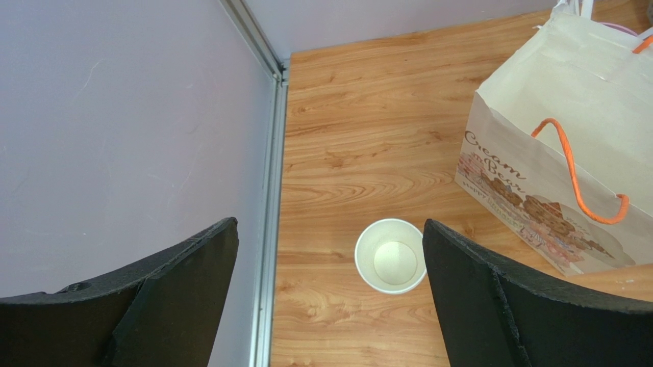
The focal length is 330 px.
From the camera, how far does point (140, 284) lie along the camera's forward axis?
76mm

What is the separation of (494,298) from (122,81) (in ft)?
1.394

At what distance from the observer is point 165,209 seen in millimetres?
420

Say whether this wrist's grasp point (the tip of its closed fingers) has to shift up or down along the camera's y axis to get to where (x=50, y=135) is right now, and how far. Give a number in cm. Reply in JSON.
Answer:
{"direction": "up", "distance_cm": 6.5}

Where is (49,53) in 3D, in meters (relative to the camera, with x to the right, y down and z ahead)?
(-0.254, -0.121, 0.296)

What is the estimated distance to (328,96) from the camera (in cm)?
67.5

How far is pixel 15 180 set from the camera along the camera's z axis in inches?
10.38

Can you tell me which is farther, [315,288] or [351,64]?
[351,64]

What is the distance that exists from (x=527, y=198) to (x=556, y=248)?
106 mm

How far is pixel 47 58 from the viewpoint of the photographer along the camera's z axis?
0.964 ft

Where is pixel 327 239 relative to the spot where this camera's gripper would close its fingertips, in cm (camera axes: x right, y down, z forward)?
(-0.6, 7.2, 42.6)

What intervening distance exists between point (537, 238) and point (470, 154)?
16.0 cm

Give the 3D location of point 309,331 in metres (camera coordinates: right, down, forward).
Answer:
(-0.034, 0.233, 0.532)

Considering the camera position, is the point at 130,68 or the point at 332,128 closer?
the point at 130,68

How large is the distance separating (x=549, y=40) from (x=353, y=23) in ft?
1.326

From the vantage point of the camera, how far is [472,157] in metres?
0.414

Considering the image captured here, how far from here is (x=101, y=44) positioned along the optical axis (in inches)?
13.69

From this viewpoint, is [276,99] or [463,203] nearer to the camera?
[463,203]

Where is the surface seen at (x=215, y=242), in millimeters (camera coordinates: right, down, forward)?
(-42, 20, 119)

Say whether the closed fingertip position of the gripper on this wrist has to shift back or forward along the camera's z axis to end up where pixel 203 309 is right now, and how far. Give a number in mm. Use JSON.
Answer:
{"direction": "back", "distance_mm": 40}

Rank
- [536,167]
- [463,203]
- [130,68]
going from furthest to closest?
[463,203], [130,68], [536,167]

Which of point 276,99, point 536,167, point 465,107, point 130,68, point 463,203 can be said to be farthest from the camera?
point 276,99

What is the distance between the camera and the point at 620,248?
0.302m

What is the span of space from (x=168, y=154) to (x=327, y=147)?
29.2 cm

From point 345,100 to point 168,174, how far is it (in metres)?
0.370

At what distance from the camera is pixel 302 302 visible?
1.806 ft

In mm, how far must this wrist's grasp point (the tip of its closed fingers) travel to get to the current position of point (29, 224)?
277
